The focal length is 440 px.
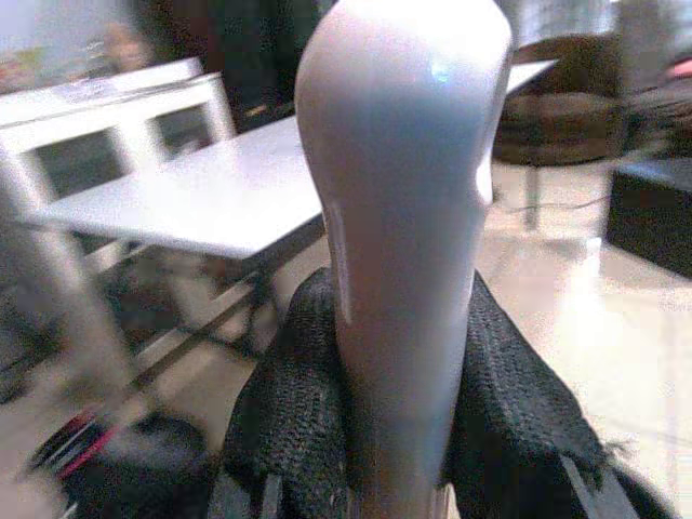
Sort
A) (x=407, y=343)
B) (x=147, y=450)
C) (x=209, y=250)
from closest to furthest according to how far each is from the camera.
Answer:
(x=407, y=343)
(x=209, y=250)
(x=147, y=450)

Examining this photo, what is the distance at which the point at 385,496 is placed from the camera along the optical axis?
0.233 feet

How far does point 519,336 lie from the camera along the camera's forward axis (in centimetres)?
7.2

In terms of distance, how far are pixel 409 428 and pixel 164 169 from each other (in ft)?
3.397

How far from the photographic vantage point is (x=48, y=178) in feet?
3.534

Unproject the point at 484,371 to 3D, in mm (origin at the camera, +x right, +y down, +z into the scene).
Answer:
(20, 16, 65)

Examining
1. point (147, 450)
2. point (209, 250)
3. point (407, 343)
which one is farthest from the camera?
point (147, 450)

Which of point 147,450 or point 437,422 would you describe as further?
point 147,450

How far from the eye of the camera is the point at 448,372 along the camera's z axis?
6.2 centimetres

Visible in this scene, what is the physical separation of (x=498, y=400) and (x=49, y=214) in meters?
0.977

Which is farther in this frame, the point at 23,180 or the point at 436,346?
the point at 23,180

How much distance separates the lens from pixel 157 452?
79.2cm

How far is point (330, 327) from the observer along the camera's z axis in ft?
0.222

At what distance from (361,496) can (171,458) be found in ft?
2.799

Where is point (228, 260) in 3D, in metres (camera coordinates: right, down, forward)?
(-0.138, -0.001, 0.505)

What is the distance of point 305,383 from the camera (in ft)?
0.206

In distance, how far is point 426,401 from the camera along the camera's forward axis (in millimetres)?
62

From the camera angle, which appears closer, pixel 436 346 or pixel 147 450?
pixel 436 346

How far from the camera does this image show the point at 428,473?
0.071 m

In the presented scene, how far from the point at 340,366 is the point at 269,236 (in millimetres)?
462

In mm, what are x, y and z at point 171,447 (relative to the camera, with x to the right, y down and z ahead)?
(-347, 362, 860)

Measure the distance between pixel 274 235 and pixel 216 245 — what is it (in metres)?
0.068
